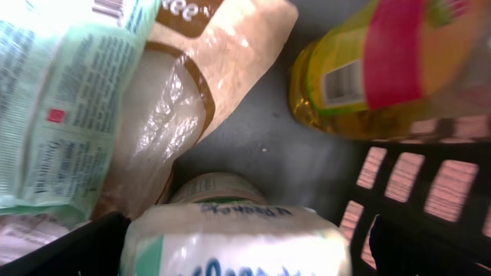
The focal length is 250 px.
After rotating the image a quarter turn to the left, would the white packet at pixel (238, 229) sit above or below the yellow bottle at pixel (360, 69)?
Below.

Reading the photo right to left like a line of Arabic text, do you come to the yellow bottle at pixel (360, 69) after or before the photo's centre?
Before.

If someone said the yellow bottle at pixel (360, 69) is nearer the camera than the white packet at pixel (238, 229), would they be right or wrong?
Wrong.

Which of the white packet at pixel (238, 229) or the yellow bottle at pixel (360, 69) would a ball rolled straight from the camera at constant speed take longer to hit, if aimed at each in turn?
The yellow bottle.

